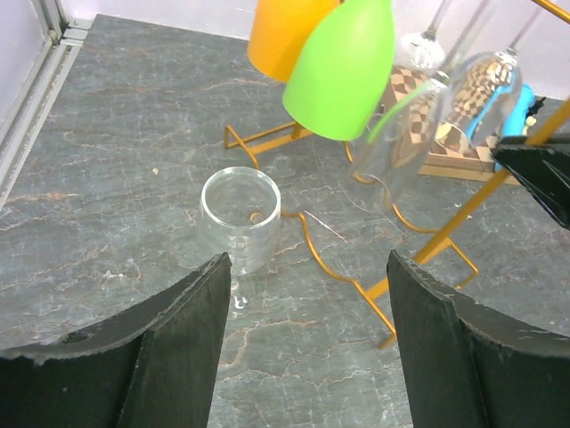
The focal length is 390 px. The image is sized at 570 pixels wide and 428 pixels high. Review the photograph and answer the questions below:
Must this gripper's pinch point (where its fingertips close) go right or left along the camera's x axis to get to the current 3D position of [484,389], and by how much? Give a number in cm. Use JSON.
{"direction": "right", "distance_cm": 2.5}

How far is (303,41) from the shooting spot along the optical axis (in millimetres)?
348

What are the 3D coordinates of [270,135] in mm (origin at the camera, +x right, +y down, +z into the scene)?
(-21, -119, 586)

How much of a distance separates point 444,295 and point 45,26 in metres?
0.779

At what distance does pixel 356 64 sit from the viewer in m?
0.293

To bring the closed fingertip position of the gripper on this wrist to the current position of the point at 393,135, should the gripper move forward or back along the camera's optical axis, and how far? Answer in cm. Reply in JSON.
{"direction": "forward", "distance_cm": 17.4}

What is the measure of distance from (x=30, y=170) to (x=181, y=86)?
24.0 centimetres

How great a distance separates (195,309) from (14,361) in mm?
61

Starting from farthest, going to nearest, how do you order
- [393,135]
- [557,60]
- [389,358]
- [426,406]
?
[557,60]
[389,358]
[393,135]
[426,406]

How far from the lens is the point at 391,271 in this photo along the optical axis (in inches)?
5.64

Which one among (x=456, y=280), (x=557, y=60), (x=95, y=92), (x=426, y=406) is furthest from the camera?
(x=557, y=60)

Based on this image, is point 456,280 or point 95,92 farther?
point 95,92

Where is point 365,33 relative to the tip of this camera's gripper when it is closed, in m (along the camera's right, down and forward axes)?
(0.051, -0.154, 0.136)

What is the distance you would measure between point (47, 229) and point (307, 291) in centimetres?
29.7

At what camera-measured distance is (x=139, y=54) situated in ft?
2.084

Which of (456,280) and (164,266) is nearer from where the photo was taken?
(164,266)

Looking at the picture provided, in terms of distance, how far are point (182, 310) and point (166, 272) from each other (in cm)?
36.1

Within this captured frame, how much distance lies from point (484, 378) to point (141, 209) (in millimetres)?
463

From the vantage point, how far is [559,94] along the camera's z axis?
0.827 metres

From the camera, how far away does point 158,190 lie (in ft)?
1.632

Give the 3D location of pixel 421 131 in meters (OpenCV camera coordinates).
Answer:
(0.115, -0.069, 0.315)

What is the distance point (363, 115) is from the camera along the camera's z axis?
32.2 cm

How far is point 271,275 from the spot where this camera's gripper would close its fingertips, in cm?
31.4

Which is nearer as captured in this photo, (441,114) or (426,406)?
(426,406)

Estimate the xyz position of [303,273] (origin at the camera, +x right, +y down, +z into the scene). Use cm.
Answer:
(2.3, 7.1, 46.5)

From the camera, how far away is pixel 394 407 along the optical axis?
394 mm

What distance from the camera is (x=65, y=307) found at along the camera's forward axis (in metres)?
0.401
